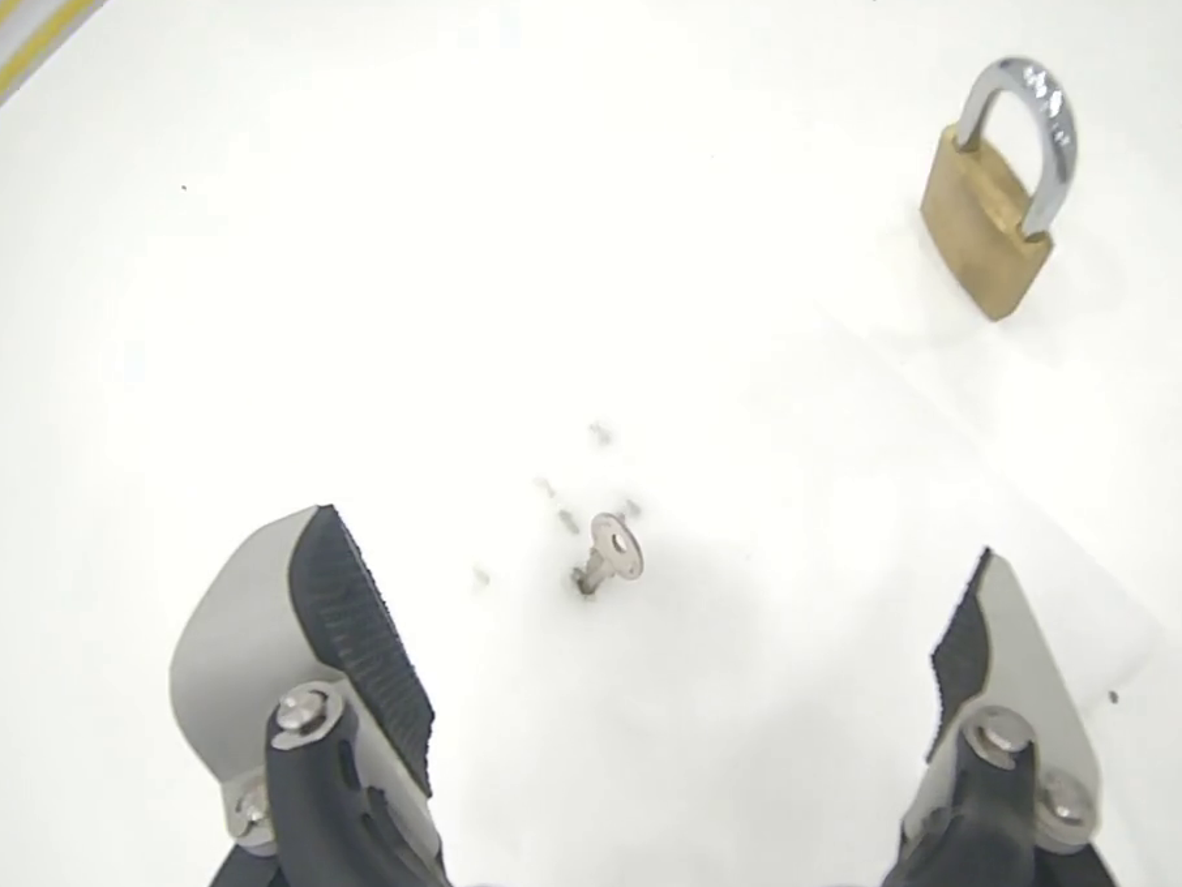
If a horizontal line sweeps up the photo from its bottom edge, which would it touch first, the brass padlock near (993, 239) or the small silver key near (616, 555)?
the small silver key
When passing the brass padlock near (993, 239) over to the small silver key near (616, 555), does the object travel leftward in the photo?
yes
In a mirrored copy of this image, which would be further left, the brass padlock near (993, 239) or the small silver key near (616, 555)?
the brass padlock
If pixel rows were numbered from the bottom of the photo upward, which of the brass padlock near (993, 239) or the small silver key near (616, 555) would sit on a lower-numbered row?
the small silver key
